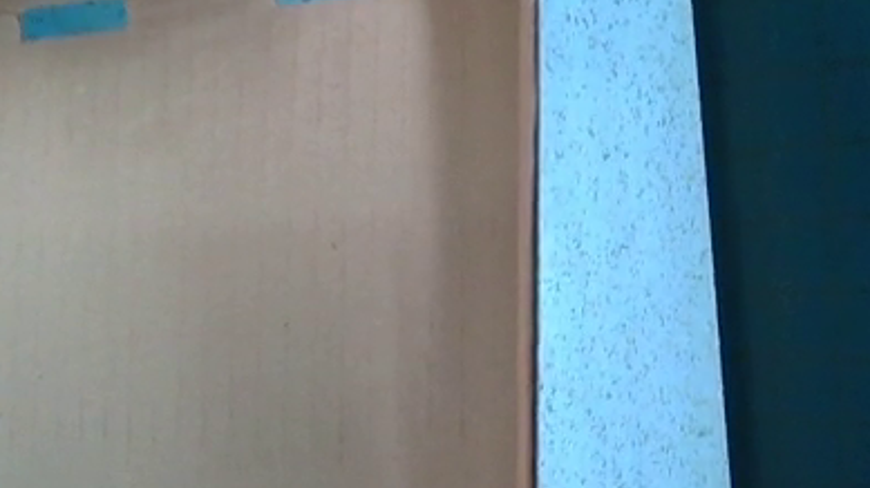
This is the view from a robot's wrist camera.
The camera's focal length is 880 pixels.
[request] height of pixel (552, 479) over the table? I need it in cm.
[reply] 0.0 cm
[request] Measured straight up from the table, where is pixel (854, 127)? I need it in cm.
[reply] 6.9 cm
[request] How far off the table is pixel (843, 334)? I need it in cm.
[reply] 5.9 cm
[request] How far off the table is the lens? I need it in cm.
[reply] 15.6 cm
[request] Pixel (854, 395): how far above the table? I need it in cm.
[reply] 6.3 cm
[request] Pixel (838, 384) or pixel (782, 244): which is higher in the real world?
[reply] pixel (838, 384)
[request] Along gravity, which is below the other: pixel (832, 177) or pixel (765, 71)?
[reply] pixel (765, 71)
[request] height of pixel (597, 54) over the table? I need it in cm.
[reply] 0.0 cm
